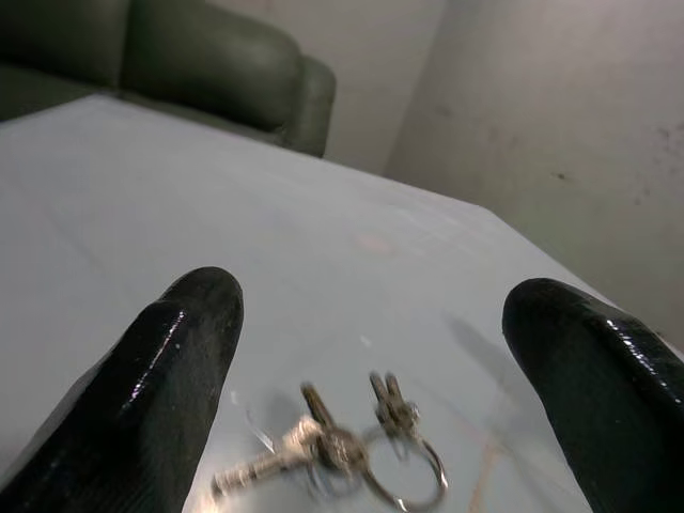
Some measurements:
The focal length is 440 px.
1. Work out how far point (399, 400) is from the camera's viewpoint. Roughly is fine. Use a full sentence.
Measured from the camera, point (399, 400) is 23cm away.
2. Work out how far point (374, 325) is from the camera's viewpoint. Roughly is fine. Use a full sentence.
Measured from the camera, point (374, 325) is 30cm away.
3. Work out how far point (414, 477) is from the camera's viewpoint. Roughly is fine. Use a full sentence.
Measured from the camera, point (414, 477) is 19cm away.
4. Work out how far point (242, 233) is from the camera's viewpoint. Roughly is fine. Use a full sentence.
Measured from the camera, point (242, 233) is 37cm away.
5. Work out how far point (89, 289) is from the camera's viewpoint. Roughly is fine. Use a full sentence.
Measured from the camera, point (89, 289) is 23cm away.
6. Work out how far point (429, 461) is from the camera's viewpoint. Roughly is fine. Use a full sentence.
Measured from the camera, point (429, 461) is 20cm away.
